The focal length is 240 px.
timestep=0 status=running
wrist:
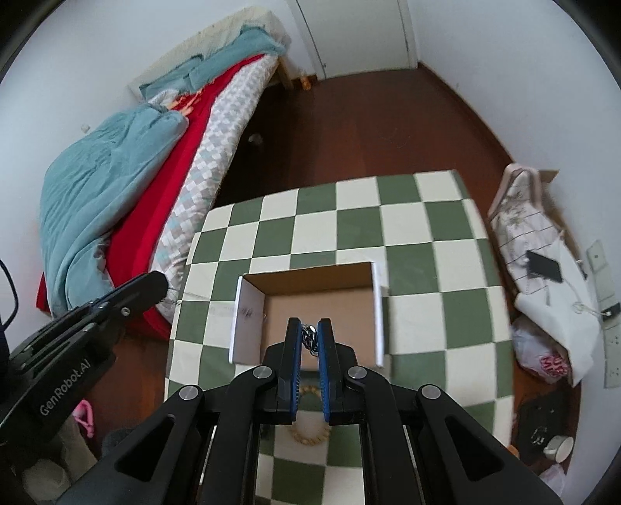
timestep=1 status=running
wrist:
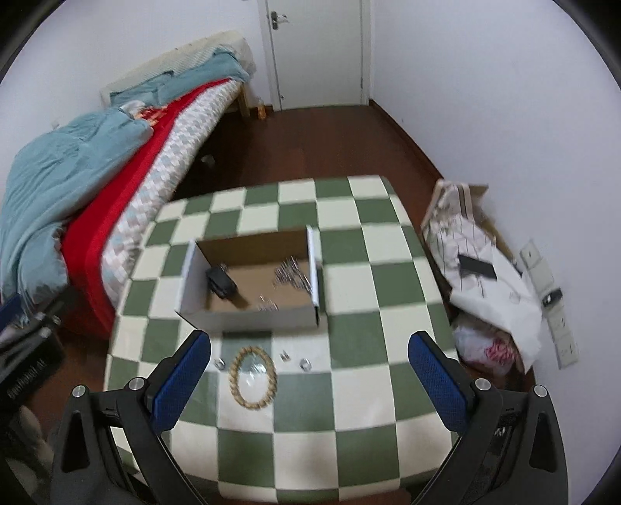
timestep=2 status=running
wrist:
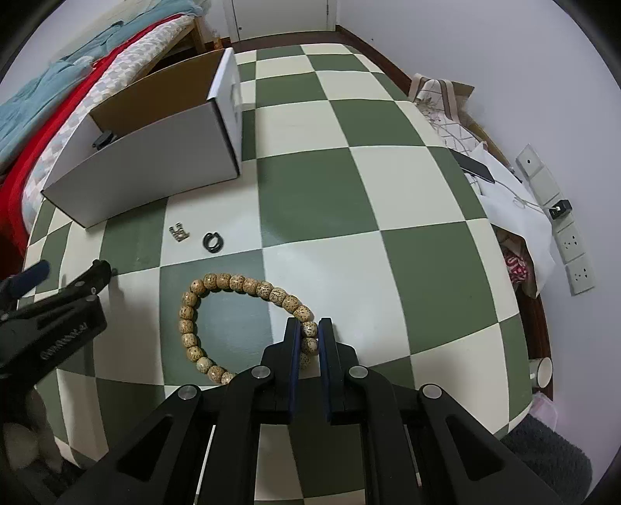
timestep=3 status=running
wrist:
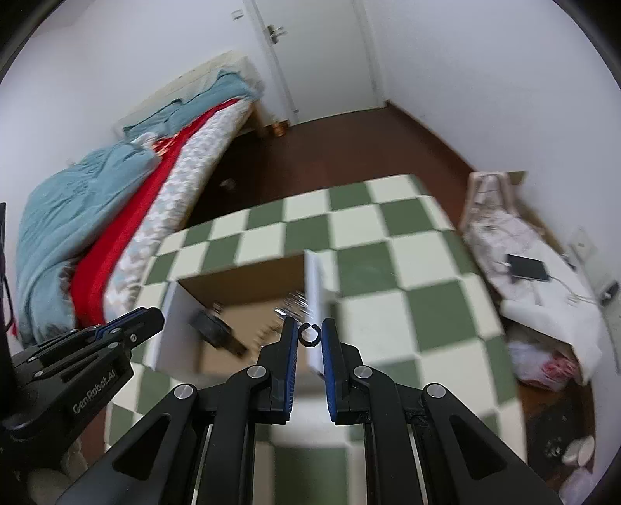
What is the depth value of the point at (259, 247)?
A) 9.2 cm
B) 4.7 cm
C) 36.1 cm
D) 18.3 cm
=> C) 36.1 cm
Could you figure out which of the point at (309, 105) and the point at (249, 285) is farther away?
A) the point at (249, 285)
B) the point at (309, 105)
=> B) the point at (309, 105)
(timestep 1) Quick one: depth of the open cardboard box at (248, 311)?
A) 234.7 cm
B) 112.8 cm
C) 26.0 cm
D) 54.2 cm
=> C) 26.0 cm
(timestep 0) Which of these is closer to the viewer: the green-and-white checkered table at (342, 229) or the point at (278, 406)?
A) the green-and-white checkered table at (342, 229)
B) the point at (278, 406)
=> B) the point at (278, 406)
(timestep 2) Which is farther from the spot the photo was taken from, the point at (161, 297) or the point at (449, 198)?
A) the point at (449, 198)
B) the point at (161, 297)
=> A) the point at (449, 198)
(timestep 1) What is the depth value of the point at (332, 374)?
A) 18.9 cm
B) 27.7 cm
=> B) 27.7 cm
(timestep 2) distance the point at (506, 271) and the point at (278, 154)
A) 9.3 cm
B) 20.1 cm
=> B) 20.1 cm
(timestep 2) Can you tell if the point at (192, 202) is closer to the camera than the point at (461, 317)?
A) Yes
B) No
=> B) No
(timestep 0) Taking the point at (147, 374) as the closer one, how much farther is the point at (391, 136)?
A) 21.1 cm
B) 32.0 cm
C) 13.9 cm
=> A) 21.1 cm
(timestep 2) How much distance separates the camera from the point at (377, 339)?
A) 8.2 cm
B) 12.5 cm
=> B) 12.5 cm
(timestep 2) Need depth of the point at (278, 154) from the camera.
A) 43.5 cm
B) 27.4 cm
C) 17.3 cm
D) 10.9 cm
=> C) 17.3 cm
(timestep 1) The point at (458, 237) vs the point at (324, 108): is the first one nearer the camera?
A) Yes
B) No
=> A) Yes
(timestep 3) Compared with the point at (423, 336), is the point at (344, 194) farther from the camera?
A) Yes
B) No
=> A) Yes
